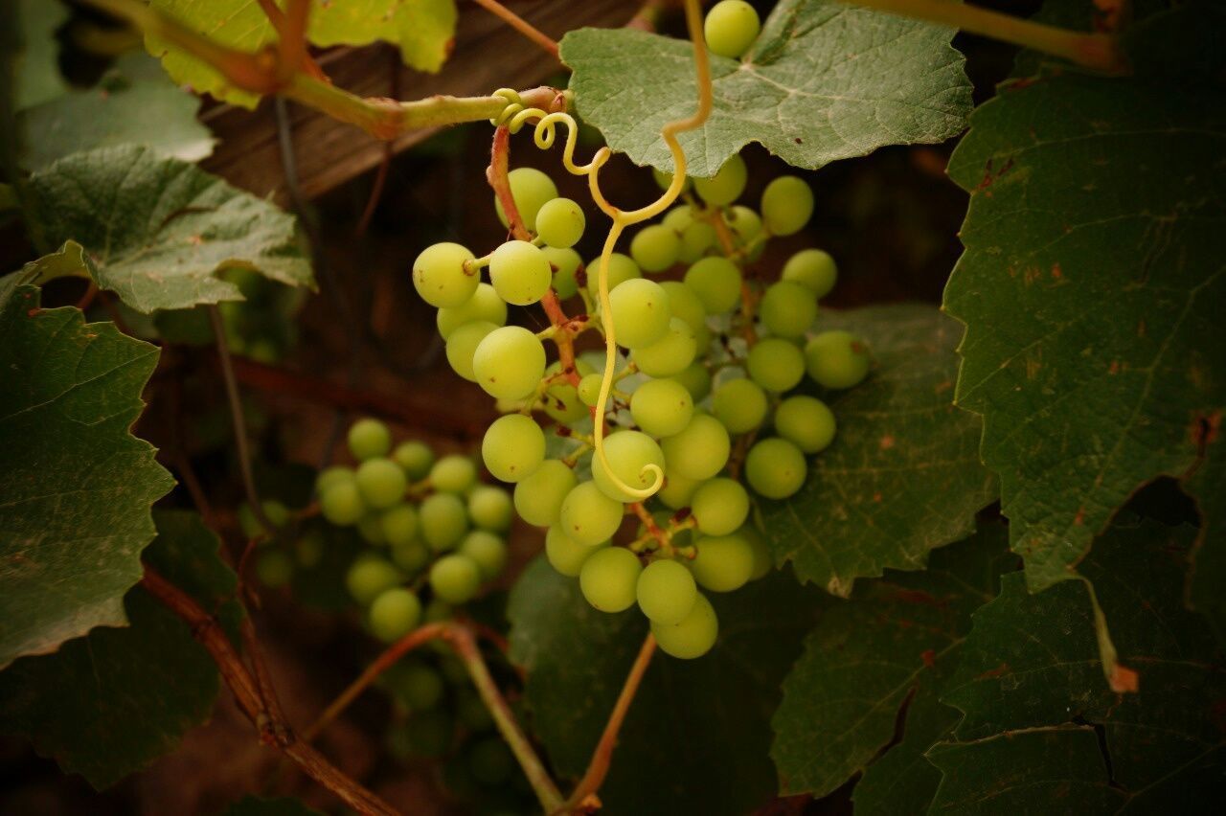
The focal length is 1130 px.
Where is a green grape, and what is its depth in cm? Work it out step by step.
Pixel: (626, 464)
Edges: (602, 491), (651, 439)
Span in pixels = √((651 - 602)² + (491 - 439)²) = 71 px
Physical span ≈ 1.4 cm
Depth = focal length × physical span / span in pixels = 1130 × 1.4 / 71 = 22.3 cm
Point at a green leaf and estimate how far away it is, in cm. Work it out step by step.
Pixel: (887, 460)
Edges: (840, 595), (936, 310)
Span in pixels = √((936 - 840)² + (595 - 310)²) = 301 px
Physical span ≈ 6.6 cm
Depth = focal length × physical span / span in pixels = 1130 × 6.6 / 301 = 24.8 cm
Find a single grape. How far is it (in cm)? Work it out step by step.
Pixel: (509, 363)
Edges: (493, 396), (525, 328)
Span in pixels = √((525 - 493)² + (396 - 328)²) = 75 px
Physical span ≈ 1.4 cm
Depth = focal length × physical span / span in pixels = 1130 × 1.4 / 75 = 21.1 cm
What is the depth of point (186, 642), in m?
0.260
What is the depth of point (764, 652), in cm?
29.9
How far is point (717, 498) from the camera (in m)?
0.234
